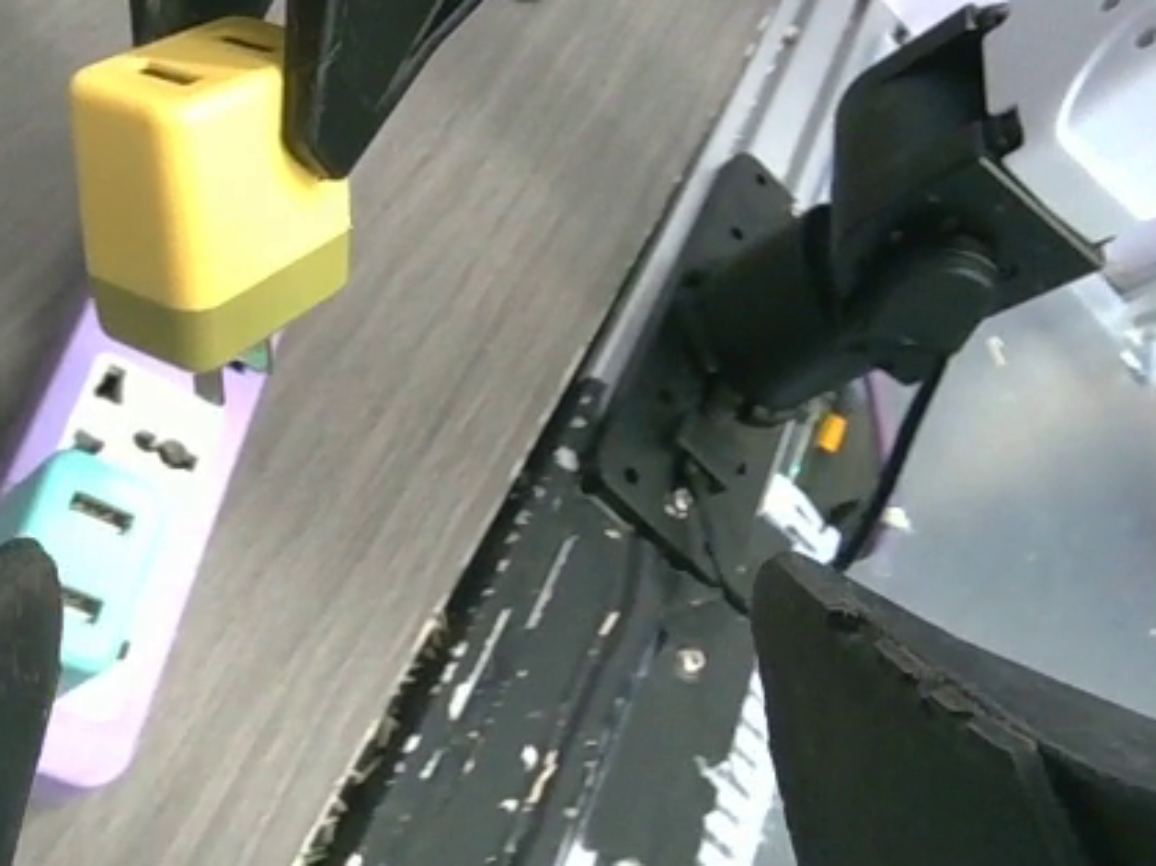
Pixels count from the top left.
Measure the width of the yellow plug at 213,224 from the image. Answer in mm.
=> 35
which of the purple power strip and the yellow plug at 213,224 does the camera see from farther away
=> purple power strip
